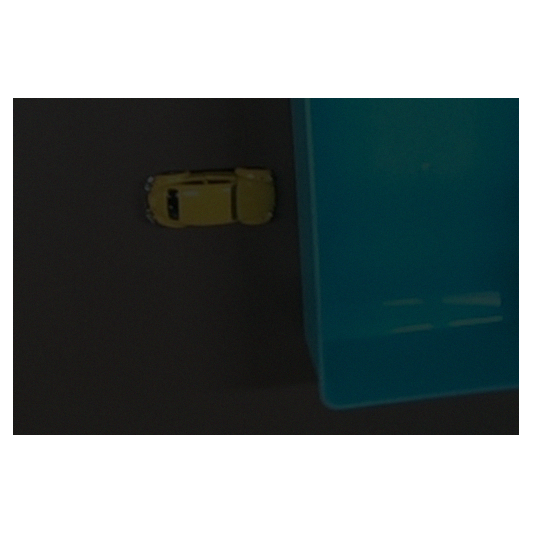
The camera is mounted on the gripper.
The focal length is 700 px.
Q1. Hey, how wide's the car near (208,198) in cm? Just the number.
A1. 4.6

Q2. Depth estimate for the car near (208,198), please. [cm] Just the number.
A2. 56.0

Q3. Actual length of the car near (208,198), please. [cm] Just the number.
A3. 10.6

